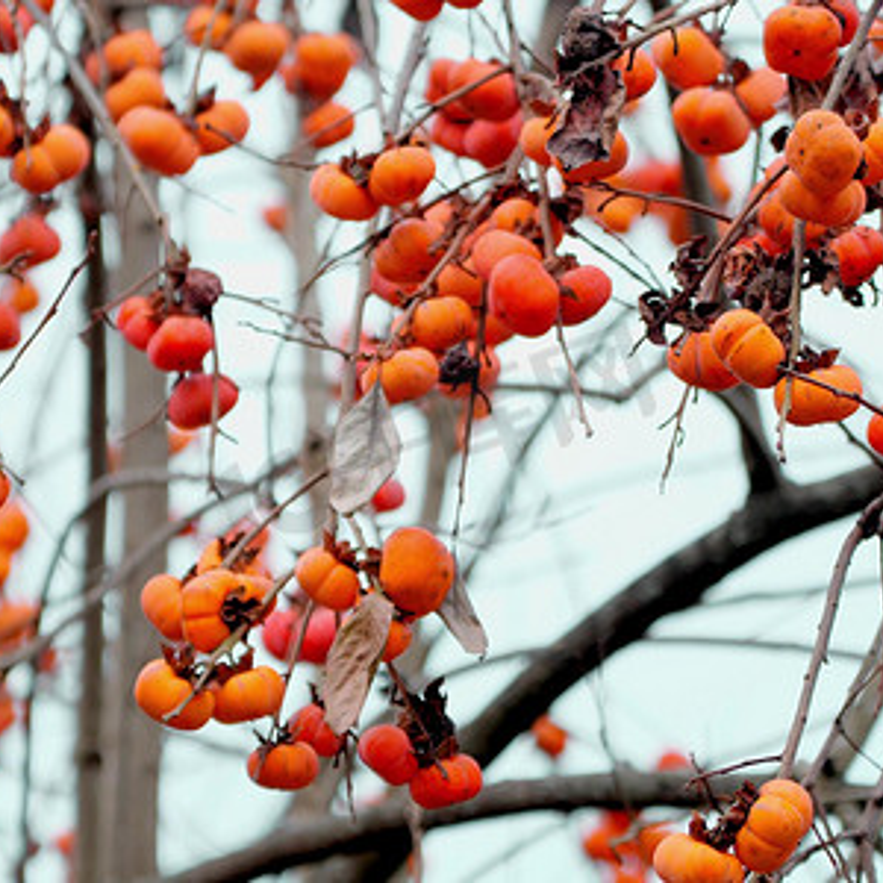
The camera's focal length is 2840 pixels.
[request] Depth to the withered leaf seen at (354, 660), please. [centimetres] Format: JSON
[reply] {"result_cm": 143.5}
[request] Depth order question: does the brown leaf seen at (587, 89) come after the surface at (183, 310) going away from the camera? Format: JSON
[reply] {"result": false}
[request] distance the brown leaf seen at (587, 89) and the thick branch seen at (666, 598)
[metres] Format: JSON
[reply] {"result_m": 0.885}
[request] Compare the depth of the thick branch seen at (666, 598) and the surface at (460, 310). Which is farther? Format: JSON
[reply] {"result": "thick branch seen at (666, 598)"}
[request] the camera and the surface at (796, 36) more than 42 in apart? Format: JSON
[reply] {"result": true}
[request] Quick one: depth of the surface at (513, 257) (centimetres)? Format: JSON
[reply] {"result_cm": 151.5}
